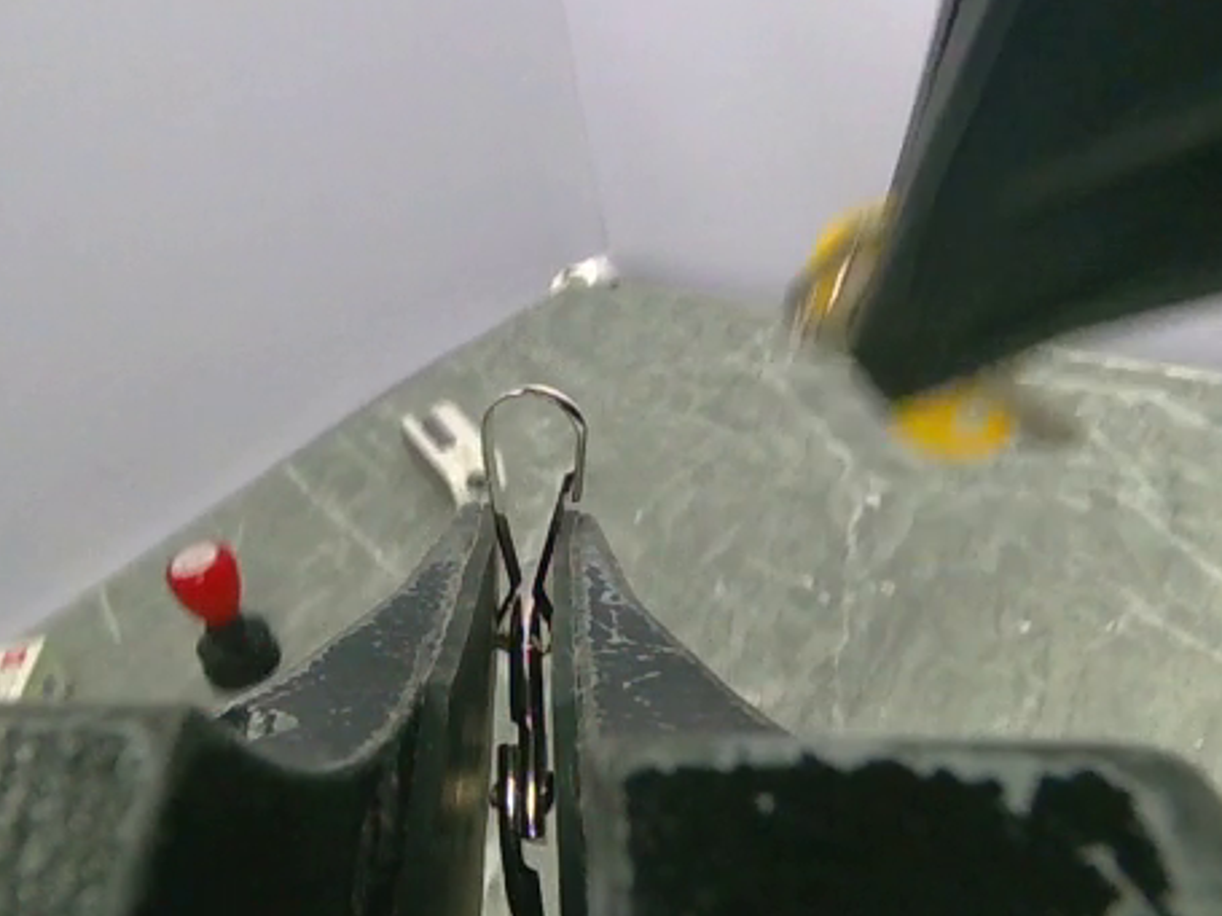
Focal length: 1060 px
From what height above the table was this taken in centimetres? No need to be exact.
about 36 centimeters
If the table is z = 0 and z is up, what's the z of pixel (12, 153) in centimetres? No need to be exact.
about 25 centimeters
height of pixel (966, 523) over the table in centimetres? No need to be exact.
about 0 centimeters
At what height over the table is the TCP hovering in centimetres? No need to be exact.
about 27 centimeters
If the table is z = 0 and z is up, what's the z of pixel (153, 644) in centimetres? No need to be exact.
about 0 centimeters
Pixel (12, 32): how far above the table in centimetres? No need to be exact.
about 32 centimeters
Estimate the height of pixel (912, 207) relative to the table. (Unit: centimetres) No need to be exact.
about 31 centimeters
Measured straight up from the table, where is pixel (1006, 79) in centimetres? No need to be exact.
about 32 centimeters
